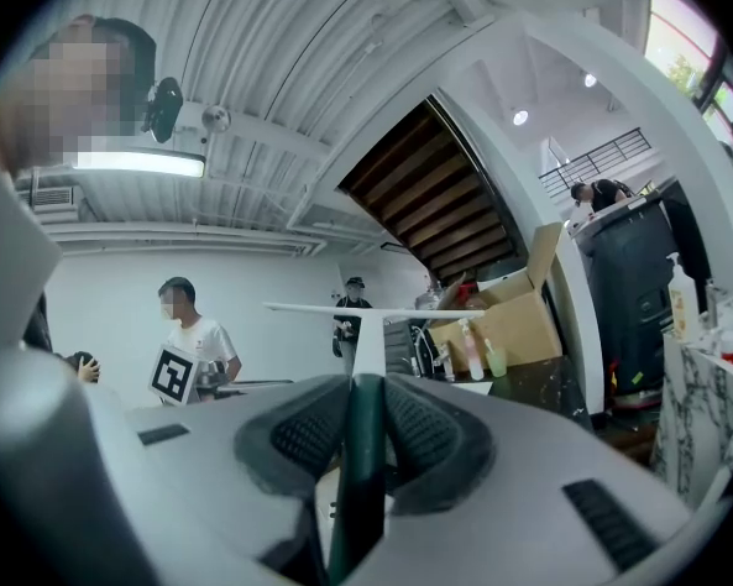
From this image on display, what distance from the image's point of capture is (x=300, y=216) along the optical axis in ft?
6.91

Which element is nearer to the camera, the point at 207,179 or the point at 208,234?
the point at 207,179

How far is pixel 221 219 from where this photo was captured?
6.548 ft

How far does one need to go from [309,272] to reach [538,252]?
112.07 inches

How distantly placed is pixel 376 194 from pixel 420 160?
2.092 ft

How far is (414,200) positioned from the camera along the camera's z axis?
6.433 ft

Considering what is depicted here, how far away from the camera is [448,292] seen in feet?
2.84

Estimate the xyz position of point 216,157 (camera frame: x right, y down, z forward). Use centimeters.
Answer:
(-140.7, -124.8, 120.4)

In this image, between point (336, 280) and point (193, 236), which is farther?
point (336, 280)

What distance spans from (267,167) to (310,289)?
1.81 metres

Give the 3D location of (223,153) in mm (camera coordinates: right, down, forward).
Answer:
(-1337, -1272, 1203)

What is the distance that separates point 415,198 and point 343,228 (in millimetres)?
1139

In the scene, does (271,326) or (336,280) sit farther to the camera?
(336,280)

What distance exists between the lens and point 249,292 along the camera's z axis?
2.28 metres

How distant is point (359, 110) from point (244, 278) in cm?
239.4

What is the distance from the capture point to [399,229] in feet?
7.72

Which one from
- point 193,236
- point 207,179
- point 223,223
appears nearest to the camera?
point 207,179

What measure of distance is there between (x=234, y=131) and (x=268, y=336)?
7.414ft

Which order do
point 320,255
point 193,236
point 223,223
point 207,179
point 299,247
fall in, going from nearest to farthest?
point 207,179, point 193,236, point 223,223, point 299,247, point 320,255

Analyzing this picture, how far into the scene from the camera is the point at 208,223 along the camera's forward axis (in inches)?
76.73

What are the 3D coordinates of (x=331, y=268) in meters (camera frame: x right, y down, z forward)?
(-0.609, -0.423, 3.223)

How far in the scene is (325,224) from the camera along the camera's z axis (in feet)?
7.80

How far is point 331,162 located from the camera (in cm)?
147.0
